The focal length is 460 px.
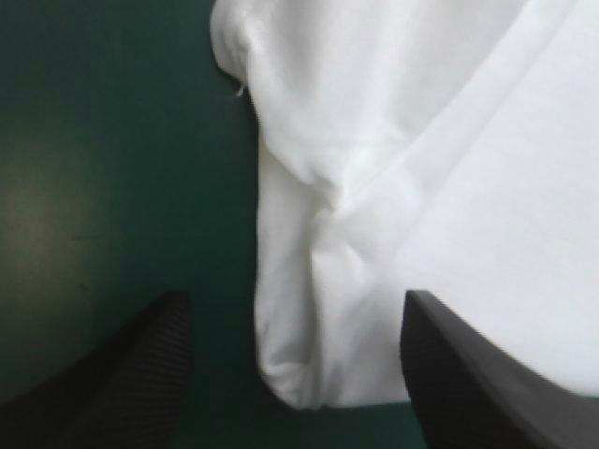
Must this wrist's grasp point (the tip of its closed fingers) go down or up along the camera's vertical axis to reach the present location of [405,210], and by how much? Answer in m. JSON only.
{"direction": "up", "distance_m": 0.029}

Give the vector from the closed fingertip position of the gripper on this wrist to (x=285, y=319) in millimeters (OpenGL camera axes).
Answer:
(-4, 0, -5)

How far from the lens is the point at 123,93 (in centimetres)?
11.9

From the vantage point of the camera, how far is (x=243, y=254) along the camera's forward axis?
0.413ft

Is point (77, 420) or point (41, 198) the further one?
point (41, 198)

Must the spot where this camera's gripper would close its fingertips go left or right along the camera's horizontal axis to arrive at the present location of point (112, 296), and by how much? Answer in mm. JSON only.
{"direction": "left", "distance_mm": 50}

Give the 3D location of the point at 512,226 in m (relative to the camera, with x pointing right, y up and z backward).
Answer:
(0.063, -0.007, -0.135)

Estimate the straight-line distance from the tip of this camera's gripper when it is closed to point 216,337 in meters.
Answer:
0.03

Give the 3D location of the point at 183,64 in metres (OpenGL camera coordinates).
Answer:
(-0.029, 0.036, -0.120)

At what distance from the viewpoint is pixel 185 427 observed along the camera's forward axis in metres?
0.13

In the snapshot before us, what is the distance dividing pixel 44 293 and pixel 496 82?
0.437ft

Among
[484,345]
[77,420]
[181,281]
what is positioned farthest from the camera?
[181,281]

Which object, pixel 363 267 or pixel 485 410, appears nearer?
pixel 485 410

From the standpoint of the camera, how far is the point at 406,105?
0.12 m

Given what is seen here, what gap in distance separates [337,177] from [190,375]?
6.8 cm

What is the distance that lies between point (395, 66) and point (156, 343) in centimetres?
8.4

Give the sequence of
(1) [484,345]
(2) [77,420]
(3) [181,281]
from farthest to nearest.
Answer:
(3) [181,281] > (1) [484,345] > (2) [77,420]

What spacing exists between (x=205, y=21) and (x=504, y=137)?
0.289ft

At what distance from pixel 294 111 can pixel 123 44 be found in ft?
0.16

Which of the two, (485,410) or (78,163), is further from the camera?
(78,163)

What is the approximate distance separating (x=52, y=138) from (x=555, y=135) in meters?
0.14

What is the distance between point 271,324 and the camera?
0.409ft

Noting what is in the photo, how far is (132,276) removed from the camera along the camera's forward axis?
0.402 ft

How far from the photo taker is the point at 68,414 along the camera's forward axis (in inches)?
2.61

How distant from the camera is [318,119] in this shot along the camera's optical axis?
11.0 centimetres

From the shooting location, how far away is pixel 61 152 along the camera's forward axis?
0.12m

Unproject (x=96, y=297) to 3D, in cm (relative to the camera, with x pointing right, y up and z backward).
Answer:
(-5.2, -2.5, -12.2)
